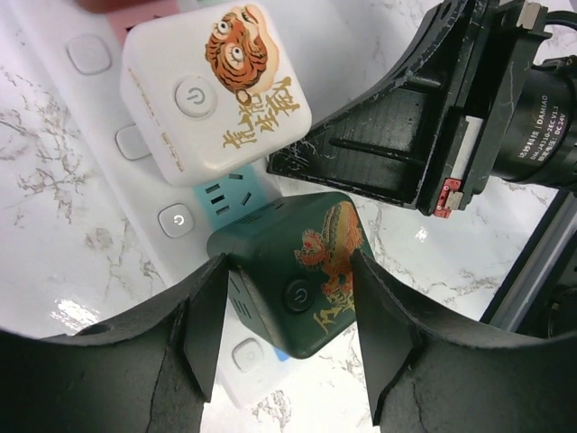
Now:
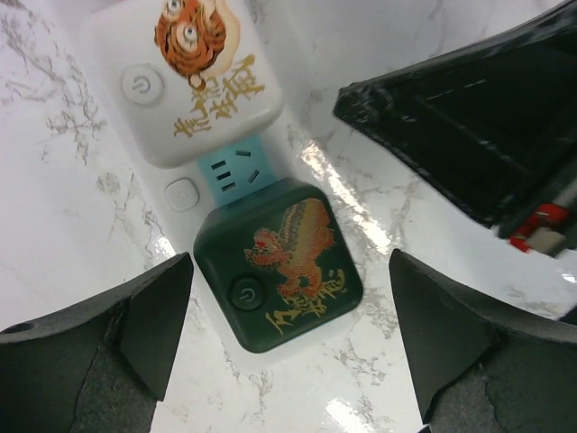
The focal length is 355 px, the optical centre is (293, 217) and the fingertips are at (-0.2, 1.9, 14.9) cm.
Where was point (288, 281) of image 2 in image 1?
[331, 280]
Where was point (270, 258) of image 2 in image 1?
[316, 258]
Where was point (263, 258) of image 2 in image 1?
[310, 258]
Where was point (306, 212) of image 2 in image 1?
[341, 214]
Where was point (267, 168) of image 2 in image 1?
[258, 190]
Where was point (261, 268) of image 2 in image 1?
[309, 268]
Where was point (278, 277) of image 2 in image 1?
[322, 276]
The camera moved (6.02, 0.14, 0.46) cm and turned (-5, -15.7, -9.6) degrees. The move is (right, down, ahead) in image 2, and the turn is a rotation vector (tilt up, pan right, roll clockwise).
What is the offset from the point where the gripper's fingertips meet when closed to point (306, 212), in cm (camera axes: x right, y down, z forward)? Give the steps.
In image 1: (341, 214)
Lens distortion: small
Without the rotation = (341, 214) rotated by (5, 15.7, 9.6) degrees = (449, 199)
Parallax in x = 449 - 306 = 143 px
Pixels from centre = 449 - 293 = 156 px
Depth = (focal length * move right - pixels from centre * move ahead) / parallax = (355 * 6.02 - 156 * 0.46) / 143 = (2137.1 - 71.76) / 143 = 2065.34 / 143 = 14.4 cm
Right of the camera = (x - centre x) * depth / focal length = (306 - 293) * 14.4 / 355 = 0.5 cm
Down from the camera = (y - centre y) * depth / focal length = (212 - 217) * 14.4 / 355 = -0.2 cm
From the fingertips = (right, down, depth) - fingertips = (0.5, -0.2, 14.4) - (-0.2, 1.9, 14.9) = (0.7, -2.1, -0.5) cm
Would closing now pinch that exact spot? maybe
